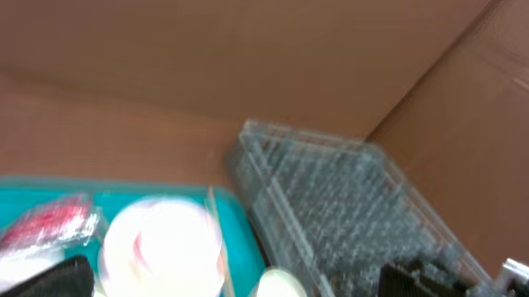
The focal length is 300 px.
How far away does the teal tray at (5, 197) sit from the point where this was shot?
0.409 m
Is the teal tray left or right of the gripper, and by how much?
Left 0.319 m
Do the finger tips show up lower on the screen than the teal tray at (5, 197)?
Yes
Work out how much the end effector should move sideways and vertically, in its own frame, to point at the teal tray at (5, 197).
Left 0.319 m and down 0.148 m
